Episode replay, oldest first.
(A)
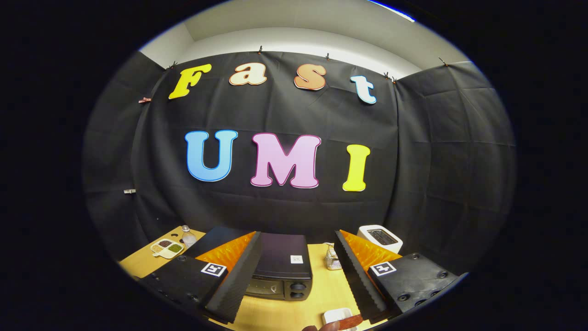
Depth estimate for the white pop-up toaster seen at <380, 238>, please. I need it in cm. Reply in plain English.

43.6 cm from the camera.

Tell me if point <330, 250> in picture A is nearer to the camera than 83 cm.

Yes.

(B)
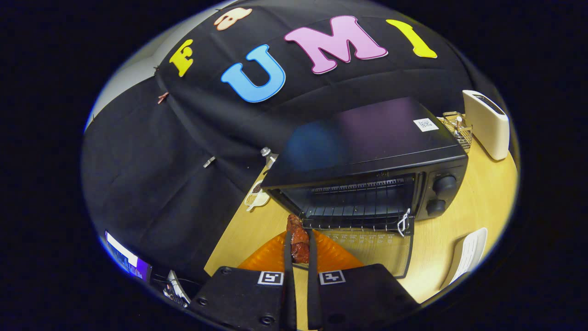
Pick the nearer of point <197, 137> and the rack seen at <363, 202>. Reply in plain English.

It's the rack seen at <363, 202>.

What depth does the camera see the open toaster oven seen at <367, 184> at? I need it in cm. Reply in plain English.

Roughly 33.2 cm.

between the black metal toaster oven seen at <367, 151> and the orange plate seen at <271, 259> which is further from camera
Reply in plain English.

Looks like the black metal toaster oven.

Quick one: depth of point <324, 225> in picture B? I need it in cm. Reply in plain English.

It's about 31.6 cm away.

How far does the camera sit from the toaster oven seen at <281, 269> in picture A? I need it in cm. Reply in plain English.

Roughly 27.0 cm from the viewpoint.

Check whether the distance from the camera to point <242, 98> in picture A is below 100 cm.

Yes.

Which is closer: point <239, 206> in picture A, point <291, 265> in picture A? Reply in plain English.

Point <291, 265> in picture A is closest.

